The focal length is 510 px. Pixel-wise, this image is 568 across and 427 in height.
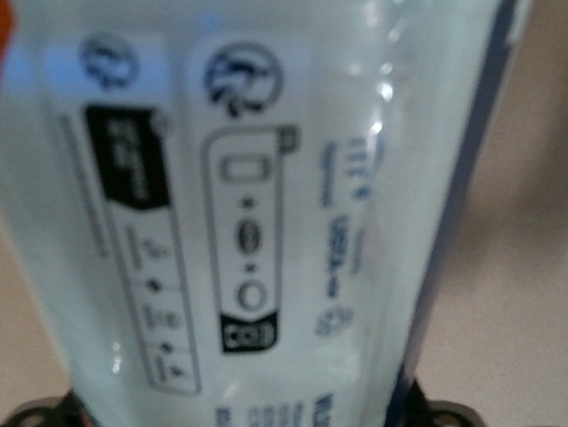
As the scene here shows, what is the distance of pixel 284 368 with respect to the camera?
0.253ft

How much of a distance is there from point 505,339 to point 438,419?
0.058 m

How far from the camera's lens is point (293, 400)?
8.2 cm

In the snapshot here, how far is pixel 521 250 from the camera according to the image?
136 millimetres

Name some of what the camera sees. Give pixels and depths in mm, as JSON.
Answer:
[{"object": "can", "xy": [257, 184], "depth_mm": 59}]

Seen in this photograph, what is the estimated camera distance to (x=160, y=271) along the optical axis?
0.215 feet

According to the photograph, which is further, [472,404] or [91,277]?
[472,404]

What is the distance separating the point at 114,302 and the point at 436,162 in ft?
0.158

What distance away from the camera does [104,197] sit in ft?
0.198

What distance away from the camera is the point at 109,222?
2.45 inches

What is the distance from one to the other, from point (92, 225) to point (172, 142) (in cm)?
1.7

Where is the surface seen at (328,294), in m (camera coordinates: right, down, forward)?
(0.006, 0.011, 0.071)

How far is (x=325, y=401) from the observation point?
0.085 m

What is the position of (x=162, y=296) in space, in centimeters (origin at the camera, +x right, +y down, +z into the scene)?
(-1.6, 1.1, 6.8)

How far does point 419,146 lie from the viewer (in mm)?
66

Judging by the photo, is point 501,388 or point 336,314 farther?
point 501,388

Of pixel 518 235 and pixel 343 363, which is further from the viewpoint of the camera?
pixel 518 235
